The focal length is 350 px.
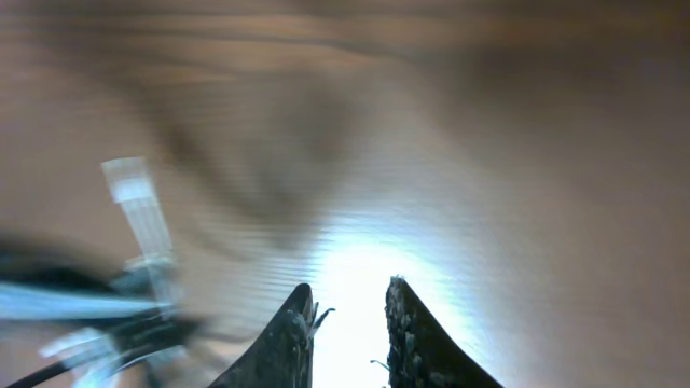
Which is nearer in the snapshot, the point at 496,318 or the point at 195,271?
the point at 496,318

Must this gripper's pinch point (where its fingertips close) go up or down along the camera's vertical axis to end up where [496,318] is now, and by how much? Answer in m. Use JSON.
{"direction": "down", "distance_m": 0.033}

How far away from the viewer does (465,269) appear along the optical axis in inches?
7.44

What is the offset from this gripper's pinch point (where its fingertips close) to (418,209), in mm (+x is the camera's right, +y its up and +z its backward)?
(42, 25, -97)

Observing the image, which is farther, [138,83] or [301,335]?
[138,83]

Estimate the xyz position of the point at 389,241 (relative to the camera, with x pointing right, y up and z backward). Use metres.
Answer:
(0.027, -0.028, -0.199)

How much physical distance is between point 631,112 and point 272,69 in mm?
183

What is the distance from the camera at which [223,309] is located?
0.238 meters

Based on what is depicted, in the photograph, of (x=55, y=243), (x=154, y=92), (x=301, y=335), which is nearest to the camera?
(x=301, y=335)

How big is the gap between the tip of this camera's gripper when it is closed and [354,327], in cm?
12.7

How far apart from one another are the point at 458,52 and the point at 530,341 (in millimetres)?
155

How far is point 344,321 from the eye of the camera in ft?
0.700

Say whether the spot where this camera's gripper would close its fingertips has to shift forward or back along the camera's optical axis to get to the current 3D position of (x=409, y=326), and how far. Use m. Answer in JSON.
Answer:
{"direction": "back", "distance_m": 0.018}

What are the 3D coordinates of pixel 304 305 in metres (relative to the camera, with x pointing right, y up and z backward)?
(-0.009, -0.028, -0.085)

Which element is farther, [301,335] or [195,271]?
[195,271]

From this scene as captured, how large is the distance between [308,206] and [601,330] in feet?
0.544

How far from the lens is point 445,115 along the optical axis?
0.181 metres

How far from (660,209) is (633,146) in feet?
0.105

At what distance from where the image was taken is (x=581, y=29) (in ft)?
0.523

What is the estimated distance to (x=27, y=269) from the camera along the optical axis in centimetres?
29.0

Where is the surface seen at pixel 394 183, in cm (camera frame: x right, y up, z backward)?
(2.9, 0.5, -19.4)

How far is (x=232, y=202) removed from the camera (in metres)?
0.225

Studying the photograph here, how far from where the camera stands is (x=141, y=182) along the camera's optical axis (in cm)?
24.3

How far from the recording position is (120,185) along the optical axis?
249 millimetres

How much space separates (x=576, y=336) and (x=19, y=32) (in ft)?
1.357

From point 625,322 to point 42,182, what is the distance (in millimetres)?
394

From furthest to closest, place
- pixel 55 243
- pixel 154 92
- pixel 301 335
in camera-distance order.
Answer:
1. pixel 55 243
2. pixel 154 92
3. pixel 301 335
